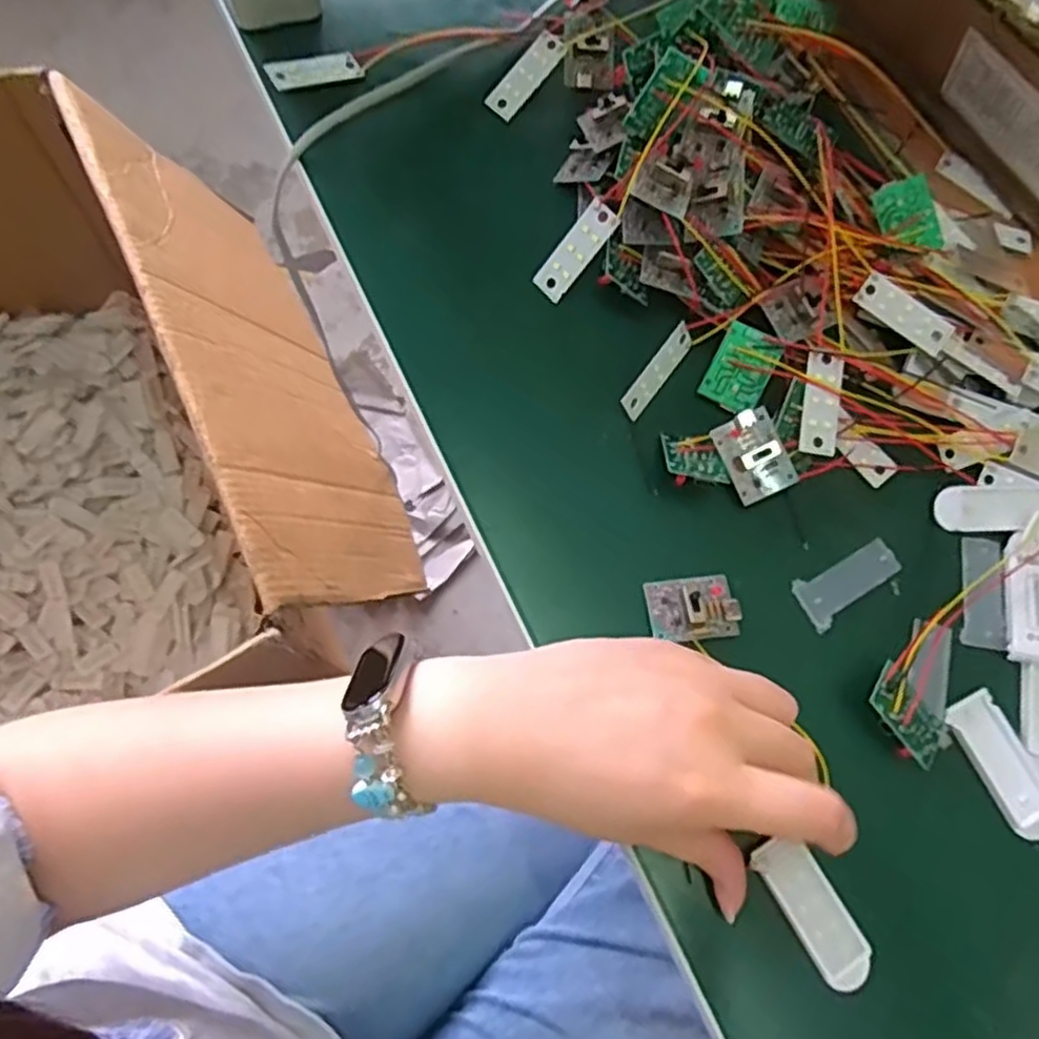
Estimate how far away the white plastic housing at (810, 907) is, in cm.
28.0
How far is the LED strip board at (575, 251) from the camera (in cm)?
33.9
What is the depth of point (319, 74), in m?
0.364
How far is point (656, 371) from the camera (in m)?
0.329
